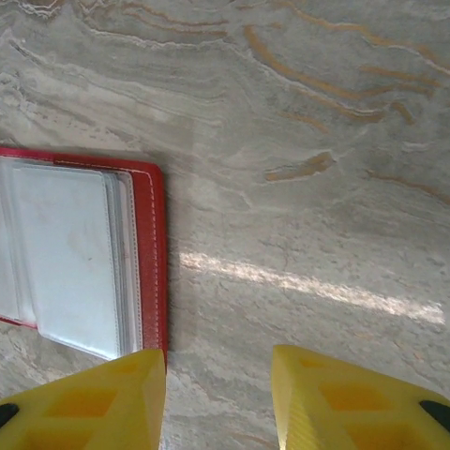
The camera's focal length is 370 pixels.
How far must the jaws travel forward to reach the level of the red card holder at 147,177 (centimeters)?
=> Around 7.0 cm to go.
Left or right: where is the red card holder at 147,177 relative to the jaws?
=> Left.
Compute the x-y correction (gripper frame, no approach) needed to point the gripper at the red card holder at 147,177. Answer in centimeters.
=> Move the gripper 2.7 cm left and 2.7 cm up.
